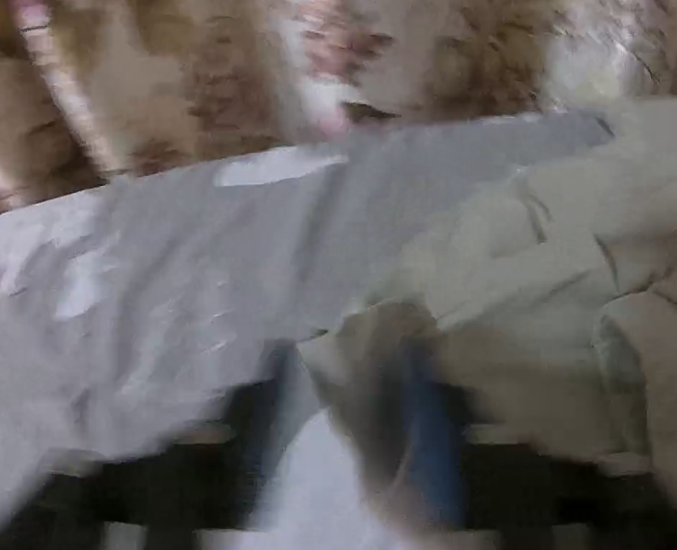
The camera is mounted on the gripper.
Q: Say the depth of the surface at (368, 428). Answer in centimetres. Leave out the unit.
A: 14.7
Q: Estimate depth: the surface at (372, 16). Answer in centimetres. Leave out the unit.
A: 21.1
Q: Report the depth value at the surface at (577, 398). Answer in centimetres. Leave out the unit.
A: 12.8
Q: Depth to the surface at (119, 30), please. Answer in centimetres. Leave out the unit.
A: 24.1
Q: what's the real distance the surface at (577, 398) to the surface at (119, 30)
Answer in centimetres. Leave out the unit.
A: 32.7
